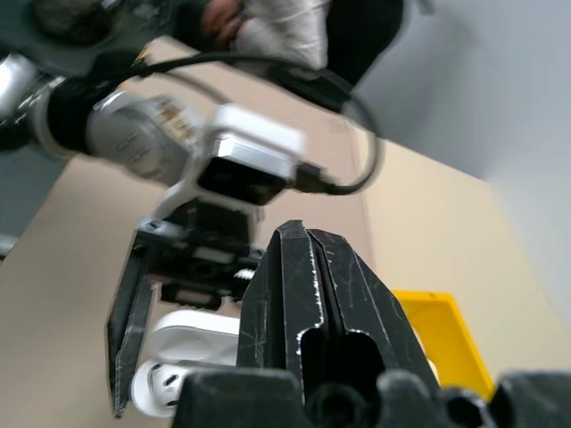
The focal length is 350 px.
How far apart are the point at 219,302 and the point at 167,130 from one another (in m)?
0.13

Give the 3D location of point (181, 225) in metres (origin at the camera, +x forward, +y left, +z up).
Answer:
(0.191, 0.054, -0.005)

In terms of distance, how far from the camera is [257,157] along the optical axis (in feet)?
0.56

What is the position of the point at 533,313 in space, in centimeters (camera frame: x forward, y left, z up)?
(57.6, -41.7, -16.0)

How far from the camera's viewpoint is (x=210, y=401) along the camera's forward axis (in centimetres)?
4.5

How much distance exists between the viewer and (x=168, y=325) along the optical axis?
15.7 centimetres

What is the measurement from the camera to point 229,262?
0.19 meters

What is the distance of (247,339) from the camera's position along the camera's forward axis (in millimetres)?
61

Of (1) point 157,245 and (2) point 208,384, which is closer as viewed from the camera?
(2) point 208,384

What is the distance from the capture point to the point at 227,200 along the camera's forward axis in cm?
19.5

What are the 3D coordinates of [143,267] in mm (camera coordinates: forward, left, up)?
(182, 71, -27)

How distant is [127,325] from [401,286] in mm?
392

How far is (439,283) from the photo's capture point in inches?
20.46

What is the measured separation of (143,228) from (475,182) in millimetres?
856

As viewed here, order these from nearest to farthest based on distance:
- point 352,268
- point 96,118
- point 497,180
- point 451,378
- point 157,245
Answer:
point 352,268, point 157,245, point 96,118, point 451,378, point 497,180

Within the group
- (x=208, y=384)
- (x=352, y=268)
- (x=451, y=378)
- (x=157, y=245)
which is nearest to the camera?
(x=208, y=384)

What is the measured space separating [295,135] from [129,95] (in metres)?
0.14

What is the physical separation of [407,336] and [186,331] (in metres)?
0.12

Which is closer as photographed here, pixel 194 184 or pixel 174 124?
pixel 194 184

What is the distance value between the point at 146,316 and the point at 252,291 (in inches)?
5.10

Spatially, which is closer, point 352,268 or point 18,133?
point 352,268

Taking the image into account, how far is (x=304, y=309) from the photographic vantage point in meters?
0.06

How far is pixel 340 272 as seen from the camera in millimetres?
70
